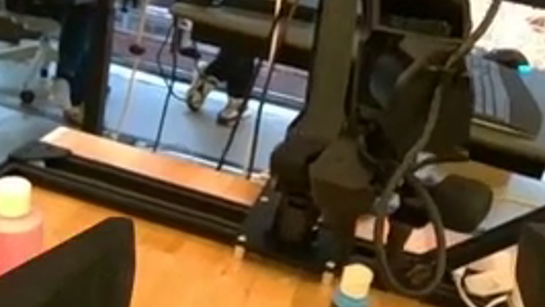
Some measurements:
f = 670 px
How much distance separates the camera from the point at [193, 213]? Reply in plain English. The point at [193, 213] sits about 82.6 cm away.
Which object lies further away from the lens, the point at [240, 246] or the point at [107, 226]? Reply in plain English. The point at [240, 246].
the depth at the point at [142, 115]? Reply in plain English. I'd say 315.9 cm.
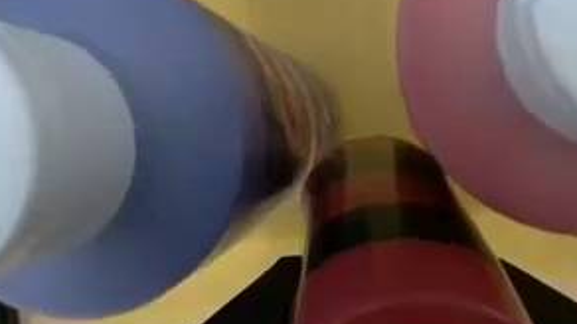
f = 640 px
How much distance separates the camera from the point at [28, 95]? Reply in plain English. The point at [28, 95] sits about 6.3 cm away.
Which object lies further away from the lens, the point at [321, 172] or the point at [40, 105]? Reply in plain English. The point at [321, 172].
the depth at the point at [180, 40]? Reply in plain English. I'd say 8.2 cm.
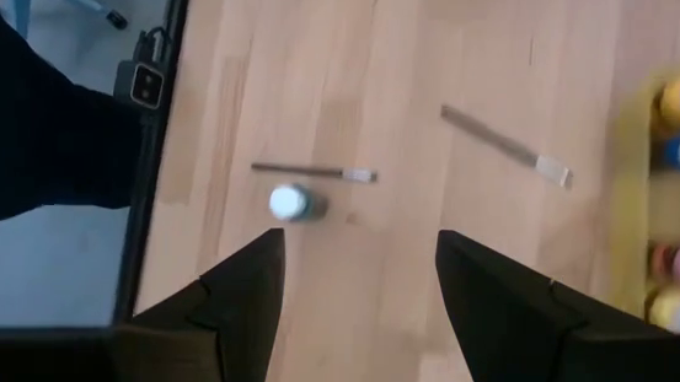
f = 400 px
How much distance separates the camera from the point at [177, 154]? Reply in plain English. The point at [177, 154] sits about 47.1 cm away.
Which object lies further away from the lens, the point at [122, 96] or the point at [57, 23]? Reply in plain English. The point at [57, 23].
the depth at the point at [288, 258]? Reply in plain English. I'd say 43.6 cm.
